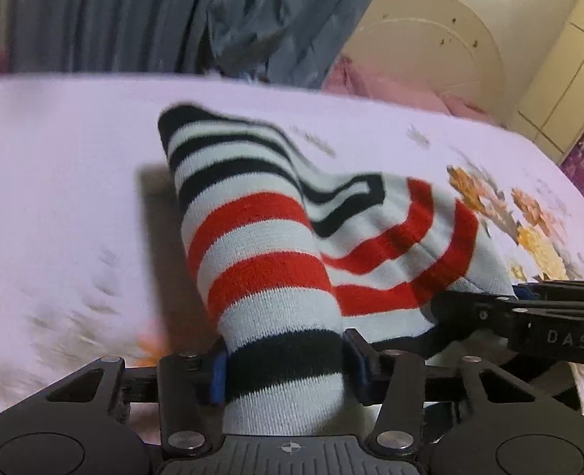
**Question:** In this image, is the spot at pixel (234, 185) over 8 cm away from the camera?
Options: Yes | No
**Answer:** Yes

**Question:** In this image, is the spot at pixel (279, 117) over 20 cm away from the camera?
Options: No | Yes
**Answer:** Yes

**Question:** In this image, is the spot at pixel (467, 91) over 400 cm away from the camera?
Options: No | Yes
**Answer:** No

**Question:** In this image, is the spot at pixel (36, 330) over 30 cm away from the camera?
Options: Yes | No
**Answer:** No

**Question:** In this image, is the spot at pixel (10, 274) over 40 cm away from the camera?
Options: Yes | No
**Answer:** No

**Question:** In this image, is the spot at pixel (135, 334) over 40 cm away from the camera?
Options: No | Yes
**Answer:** No

